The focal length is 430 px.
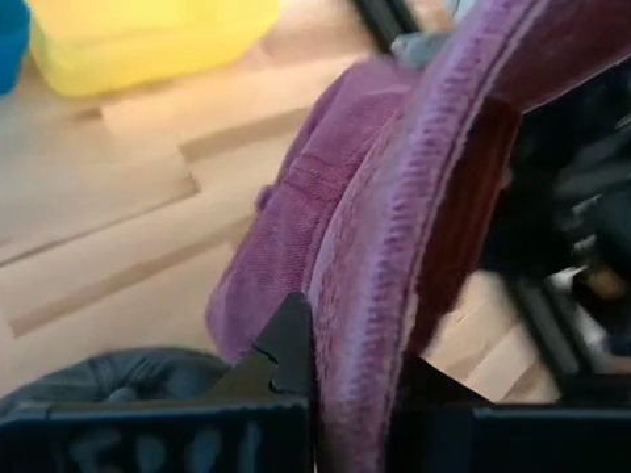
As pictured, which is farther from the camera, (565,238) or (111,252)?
(111,252)

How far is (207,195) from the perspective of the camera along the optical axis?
1.092ft

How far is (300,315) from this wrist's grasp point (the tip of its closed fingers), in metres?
0.020

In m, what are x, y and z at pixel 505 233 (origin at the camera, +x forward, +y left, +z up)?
(0.205, -0.088, 0.001)

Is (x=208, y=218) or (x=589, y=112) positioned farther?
(x=208, y=218)

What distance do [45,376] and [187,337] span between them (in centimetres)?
9.0

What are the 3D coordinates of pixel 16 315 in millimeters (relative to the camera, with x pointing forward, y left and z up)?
(242, 181, -48)

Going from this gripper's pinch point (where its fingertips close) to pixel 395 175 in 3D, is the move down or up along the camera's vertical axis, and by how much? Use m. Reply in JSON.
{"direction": "up", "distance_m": 0.030}

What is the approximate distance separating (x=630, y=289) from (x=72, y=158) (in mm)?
321

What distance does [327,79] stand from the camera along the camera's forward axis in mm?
443

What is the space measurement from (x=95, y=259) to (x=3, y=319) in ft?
0.208

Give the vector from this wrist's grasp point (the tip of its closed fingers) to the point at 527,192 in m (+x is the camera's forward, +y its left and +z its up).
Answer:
(0.086, -0.092, 0.040)

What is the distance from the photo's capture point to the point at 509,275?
22.1 cm

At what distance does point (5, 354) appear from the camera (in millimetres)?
234

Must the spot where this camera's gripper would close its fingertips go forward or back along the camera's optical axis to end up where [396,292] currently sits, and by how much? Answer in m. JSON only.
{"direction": "back", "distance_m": 0.047}

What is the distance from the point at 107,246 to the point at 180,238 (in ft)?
0.171

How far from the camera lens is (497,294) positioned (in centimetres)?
49.7

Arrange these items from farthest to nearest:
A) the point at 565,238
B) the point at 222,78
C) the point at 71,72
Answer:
the point at 222,78 > the point at 71,72 > the point at 565,238

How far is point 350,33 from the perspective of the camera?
1.579ft

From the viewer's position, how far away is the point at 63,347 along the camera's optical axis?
0.825 ft

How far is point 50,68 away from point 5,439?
1.018 ft

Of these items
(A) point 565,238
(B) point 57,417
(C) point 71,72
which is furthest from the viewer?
(C) point 71,72

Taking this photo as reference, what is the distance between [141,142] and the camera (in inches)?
12.39

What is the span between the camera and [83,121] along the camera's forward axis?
295 millimetres

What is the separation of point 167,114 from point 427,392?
32.5cm

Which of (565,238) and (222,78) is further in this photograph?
(222,78)

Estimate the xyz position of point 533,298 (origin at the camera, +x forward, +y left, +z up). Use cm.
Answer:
(50.4, -24.7, -7.2)
